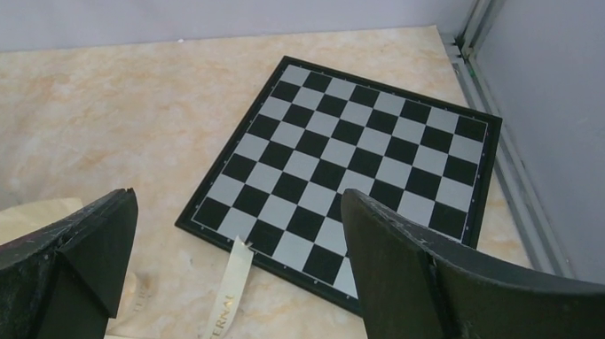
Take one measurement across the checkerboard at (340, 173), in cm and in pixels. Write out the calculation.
Physical size ~ 31.6 cm
Opposite edges: (240, 124), (476, 240)
Size in pixels = sqrt((476 - 240)**2 + (240 - 124)**2) = 263 px
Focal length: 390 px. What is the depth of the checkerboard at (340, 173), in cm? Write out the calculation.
Depth = focal length * physical size / size in pixels = 390 * 31.6 / 263 = 46.9 cm
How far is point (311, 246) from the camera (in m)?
0.428
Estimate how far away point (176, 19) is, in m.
0.658
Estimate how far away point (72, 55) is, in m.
0.697
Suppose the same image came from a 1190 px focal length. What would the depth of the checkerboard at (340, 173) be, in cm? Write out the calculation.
Depth = focal length * physical size / size in pixels = 1190 * 31.6 / 263 = 143.0 cm
